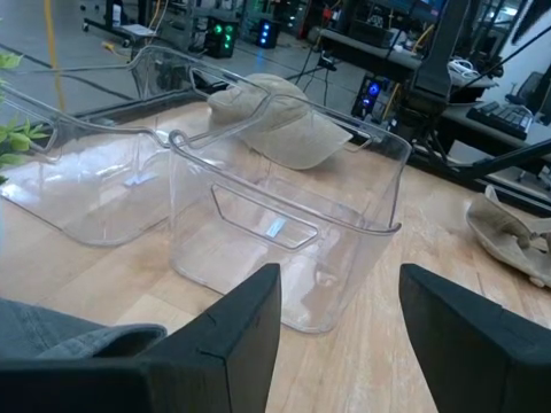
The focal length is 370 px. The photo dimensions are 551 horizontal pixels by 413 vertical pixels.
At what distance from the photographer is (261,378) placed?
0.262 ft

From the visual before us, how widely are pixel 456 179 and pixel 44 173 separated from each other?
643 mm

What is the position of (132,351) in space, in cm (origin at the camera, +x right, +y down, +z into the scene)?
(-6.7, 6.8, 17.8)

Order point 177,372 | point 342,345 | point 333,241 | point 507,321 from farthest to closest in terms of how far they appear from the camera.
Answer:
point 342,345, point 333,241, point 507,321, point 177,372

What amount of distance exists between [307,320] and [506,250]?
12.29 inches

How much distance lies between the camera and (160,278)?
292 mm

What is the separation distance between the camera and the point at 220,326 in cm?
6.9

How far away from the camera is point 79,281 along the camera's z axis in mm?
270

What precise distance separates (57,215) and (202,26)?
17.834 feet

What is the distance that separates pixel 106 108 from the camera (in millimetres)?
520

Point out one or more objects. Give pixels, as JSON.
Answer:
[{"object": "bins", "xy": [274, 218]}]

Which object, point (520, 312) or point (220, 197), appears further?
point (520, 312)

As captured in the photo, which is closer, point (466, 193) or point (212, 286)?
point (212, 286)

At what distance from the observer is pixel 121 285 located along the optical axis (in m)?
0.276

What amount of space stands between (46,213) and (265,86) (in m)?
0.370

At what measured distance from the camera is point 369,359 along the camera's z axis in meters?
0.268

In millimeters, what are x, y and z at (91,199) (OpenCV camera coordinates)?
(-167, -7, 350)

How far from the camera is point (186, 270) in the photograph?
0.997 feet
